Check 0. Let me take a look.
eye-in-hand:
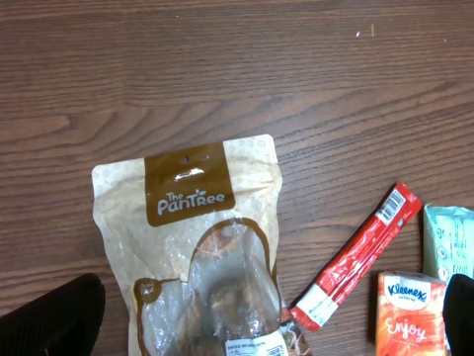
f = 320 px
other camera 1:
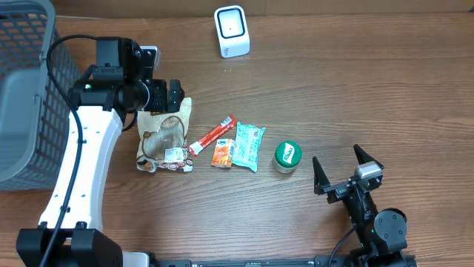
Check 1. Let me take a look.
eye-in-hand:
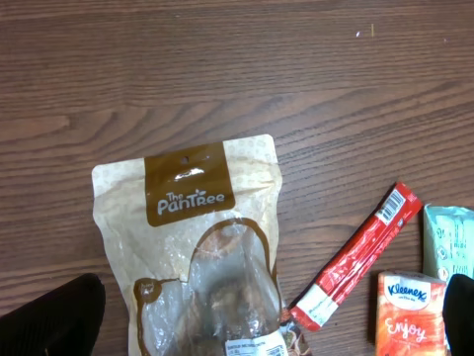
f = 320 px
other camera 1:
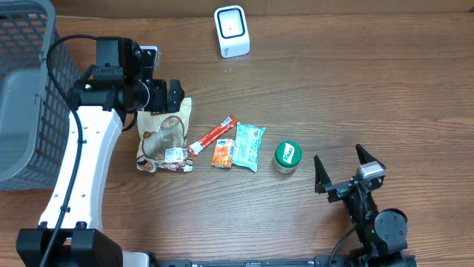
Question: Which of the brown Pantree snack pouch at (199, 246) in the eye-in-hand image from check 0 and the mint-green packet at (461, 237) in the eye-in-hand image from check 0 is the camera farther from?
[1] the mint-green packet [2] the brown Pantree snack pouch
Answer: [1] the mint-green packet

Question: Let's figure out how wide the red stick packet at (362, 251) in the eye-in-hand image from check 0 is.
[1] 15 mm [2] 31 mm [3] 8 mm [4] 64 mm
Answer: [2] 31 mm

